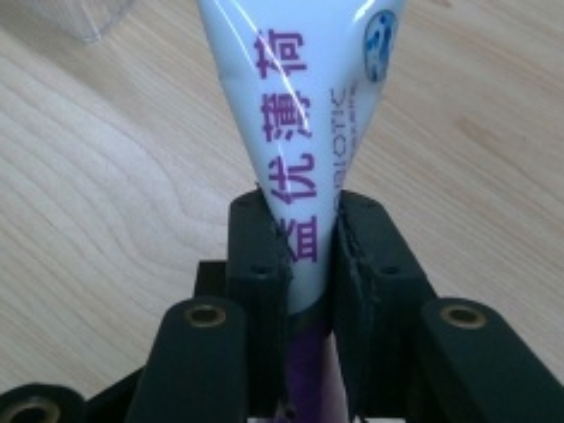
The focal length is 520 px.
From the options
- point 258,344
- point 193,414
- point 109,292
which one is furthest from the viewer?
point 109,292

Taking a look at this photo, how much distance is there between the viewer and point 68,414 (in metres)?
0.057

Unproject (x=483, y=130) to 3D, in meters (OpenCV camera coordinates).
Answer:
(0.090, -0.036, 0.238)

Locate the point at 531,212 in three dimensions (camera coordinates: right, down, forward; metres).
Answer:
(0.106, 0.000, 0.227)

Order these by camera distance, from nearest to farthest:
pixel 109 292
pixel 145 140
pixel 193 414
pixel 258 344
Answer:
1. pixel 193 414
2. pixel 258 344
3. pixel 109 292
4. pixel 145 140

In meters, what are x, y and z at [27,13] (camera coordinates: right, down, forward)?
(-0.127, -0.099, 0.251)

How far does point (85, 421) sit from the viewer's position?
58mm

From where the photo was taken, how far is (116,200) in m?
0.223

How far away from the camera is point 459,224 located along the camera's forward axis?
0.224 metres

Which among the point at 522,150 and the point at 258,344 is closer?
the point at 258,344

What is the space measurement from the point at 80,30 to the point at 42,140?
55mm

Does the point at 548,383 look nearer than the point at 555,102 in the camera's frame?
Yes

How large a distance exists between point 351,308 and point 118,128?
0.591 ft

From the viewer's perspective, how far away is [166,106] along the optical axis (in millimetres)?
237

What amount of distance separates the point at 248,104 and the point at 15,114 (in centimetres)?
19.4

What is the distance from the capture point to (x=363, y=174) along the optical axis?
0.230 m

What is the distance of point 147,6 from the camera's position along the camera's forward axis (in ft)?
0.832

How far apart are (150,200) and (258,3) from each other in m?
0.158

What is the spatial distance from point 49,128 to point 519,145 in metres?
0.212

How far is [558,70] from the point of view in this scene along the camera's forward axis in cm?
24.8

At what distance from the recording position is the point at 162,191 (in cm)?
22.5

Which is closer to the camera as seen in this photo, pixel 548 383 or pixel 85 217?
pixel 548 383
